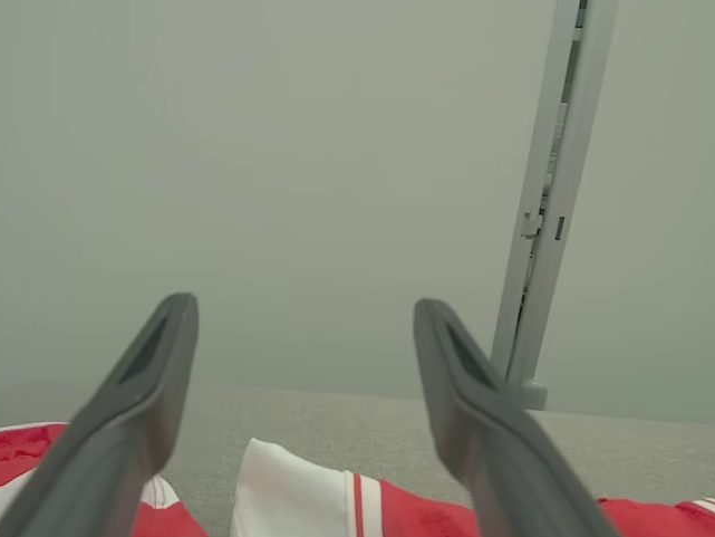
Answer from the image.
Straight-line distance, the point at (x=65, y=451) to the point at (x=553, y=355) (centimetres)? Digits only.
89.0
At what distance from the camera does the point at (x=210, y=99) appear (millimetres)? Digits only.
750
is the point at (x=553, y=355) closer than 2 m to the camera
Yes.
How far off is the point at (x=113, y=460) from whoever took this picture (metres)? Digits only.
0.069
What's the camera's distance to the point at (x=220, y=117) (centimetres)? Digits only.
75.6
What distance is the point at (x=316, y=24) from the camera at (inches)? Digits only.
29.0
